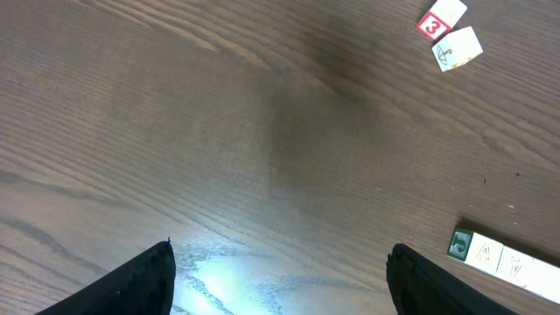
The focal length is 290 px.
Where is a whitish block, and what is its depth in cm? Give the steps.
Position in the image: (458, 48)
Opposite edges: (449, 33), (464, 64)
Apparent size = √((464 - 449)² + (64 - 33)²) = 34 px
Physical size ≈ 3.6 cm
Depth = focal length · physical size / apparent size = 290 · 3.6 / 34 = 30.7 cm
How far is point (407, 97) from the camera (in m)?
0.31
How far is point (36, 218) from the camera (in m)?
0.28
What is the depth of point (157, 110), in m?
0.30
